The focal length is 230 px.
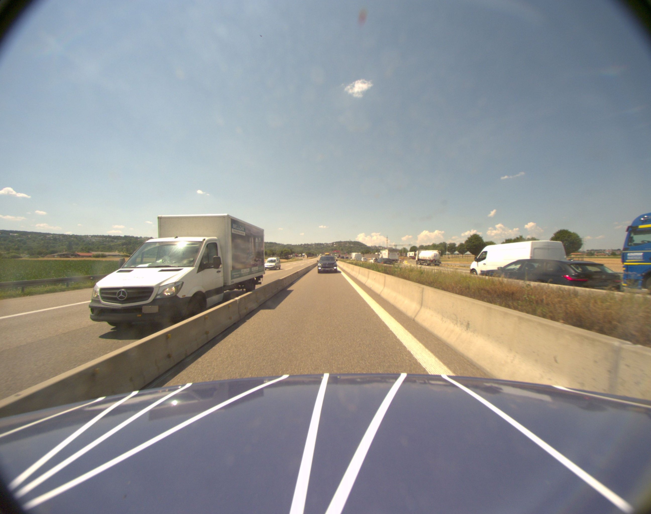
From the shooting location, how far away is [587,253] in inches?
438

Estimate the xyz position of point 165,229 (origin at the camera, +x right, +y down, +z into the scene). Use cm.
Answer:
(-512, -96, 726)

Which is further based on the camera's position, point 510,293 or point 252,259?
point 252,259

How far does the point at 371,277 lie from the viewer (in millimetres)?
11226

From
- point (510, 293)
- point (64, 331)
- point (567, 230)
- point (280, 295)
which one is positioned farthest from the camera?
point (567, 230)

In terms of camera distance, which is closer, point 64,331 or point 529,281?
point 529,281

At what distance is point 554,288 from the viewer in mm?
4976

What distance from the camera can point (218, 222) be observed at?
7.18 m

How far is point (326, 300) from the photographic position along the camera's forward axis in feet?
29.2

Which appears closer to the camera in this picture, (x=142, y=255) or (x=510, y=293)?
(x=510, y=293)

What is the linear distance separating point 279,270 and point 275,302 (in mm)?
21181

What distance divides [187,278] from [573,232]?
111 metres

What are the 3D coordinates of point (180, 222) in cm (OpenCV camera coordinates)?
(-461, -116, 723)

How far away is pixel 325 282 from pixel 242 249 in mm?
7444

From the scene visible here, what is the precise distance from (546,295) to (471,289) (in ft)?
4.47

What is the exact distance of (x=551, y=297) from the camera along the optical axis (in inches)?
182

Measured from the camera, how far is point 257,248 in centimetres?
1027

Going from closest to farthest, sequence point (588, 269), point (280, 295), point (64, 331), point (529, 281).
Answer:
point (529, 281) < point (64, 331) < point (588, 269) < point (280, 295)

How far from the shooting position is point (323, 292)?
10.8 metres

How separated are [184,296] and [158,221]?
348 cm

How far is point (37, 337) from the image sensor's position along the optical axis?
17.5 feet

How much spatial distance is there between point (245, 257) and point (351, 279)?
9.34m

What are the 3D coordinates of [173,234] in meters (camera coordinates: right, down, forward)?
(-4.88, -0.79, 7.28)
